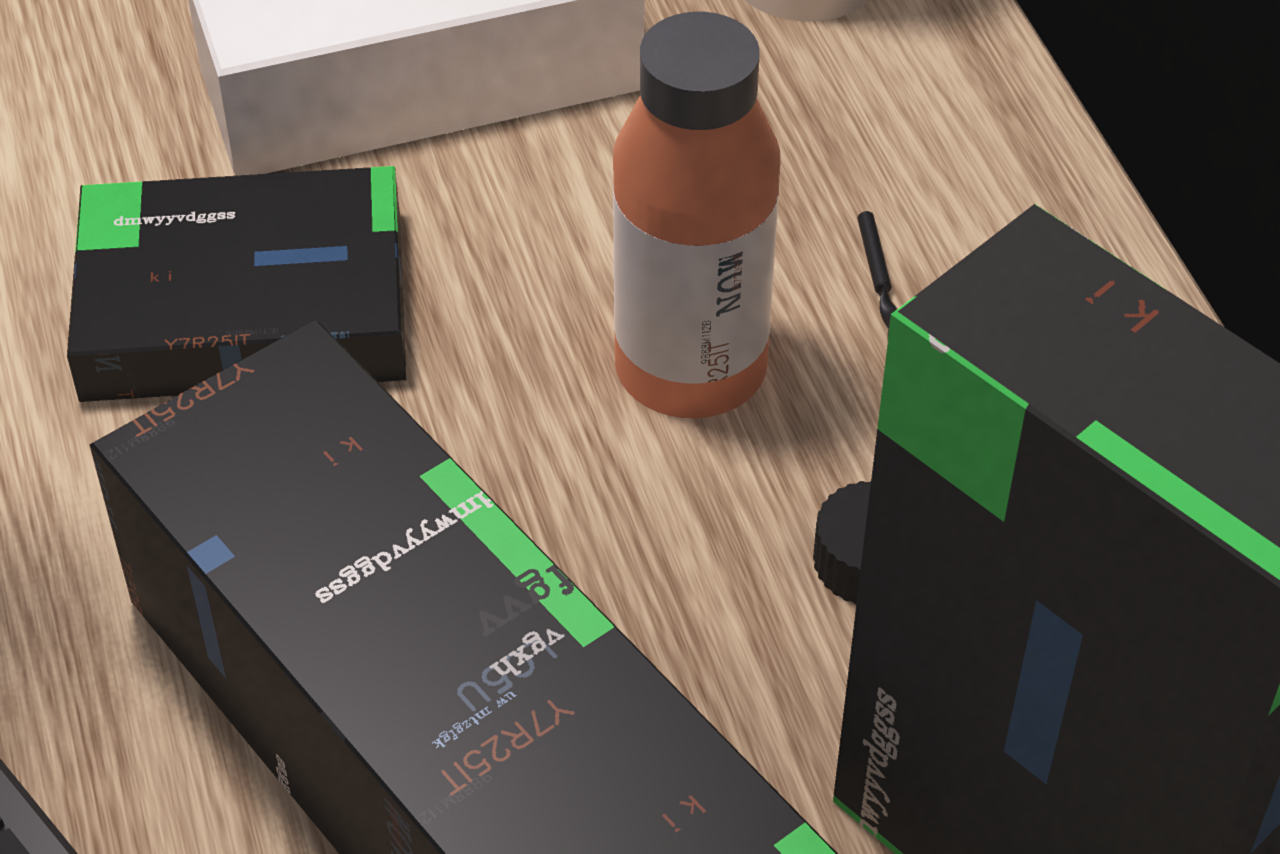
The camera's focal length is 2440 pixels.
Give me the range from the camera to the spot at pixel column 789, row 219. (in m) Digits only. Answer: 0.736
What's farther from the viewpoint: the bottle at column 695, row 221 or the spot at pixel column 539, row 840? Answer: bottle at column 695, row 221
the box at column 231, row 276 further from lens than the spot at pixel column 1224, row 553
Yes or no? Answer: yes
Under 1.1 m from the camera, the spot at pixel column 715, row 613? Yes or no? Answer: yes
